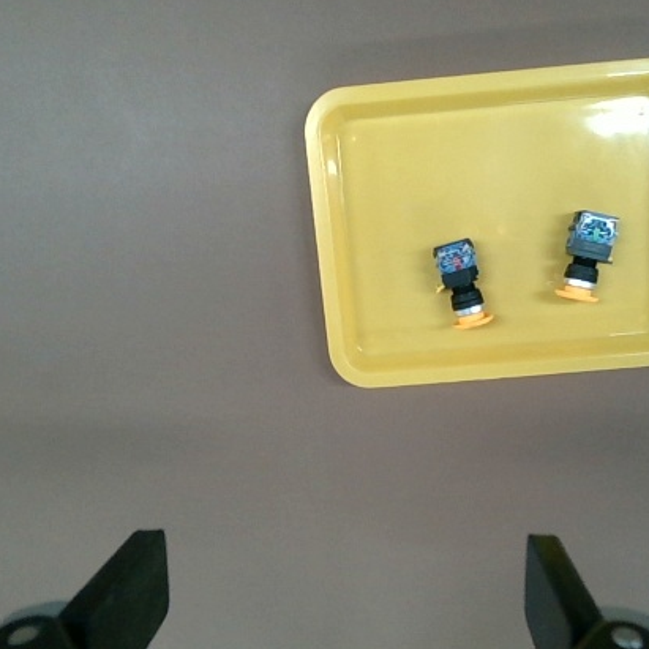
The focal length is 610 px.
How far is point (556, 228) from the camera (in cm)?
55.8
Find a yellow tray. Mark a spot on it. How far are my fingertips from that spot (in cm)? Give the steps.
Where the fingertips would meet: pixel (352, 548), depth ≈ 16.4 cm
Yellow tray: pixel (422, 165), depth ≈ 55.1 cm
Ahead = object depth - fingertip depth = 55.1 - 16.4 = 38.7 cm
Right of the fingertips ≈ 3.8 cm
Down from the fingertips ≈ -20.5 cm
Distance = sqrt(ahead^2 + right^2 + down^2) = sqrt(38.7^2 + 3.8^2 + (-20.5)^2) = 44.0 cm
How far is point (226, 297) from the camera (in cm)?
57.8
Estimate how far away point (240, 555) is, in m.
0.627
